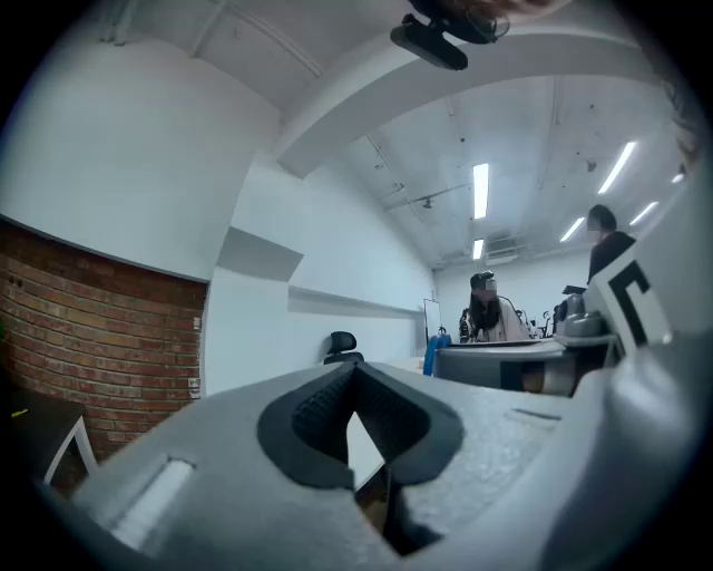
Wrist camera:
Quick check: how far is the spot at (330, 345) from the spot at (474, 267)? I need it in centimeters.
Best guess: 511.8 cm.
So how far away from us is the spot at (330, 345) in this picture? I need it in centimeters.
136.5 cm or so.
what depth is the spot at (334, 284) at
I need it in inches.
52.1 in, roughly.
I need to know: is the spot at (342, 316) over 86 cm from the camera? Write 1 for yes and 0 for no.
1
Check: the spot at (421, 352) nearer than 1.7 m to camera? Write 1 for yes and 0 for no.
0
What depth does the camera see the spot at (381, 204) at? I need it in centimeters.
I'd say 250.1 cm.
